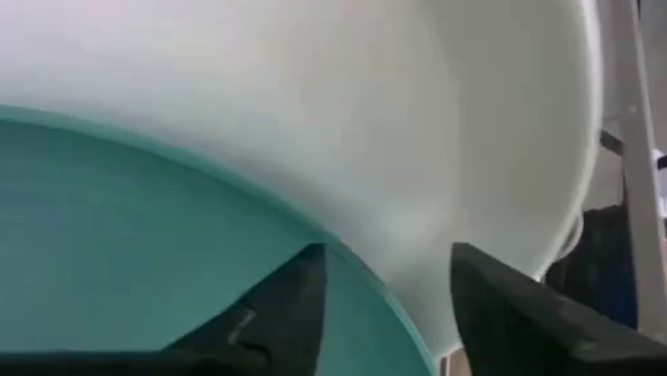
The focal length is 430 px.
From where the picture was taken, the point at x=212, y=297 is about 119mm away.
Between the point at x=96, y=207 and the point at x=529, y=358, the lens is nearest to the point at x=529, y=358.
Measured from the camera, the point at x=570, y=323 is 63mm away.
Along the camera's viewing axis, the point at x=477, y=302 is 85mm out.
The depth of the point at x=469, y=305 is 89mm.
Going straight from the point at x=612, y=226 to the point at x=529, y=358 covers 1157mm.
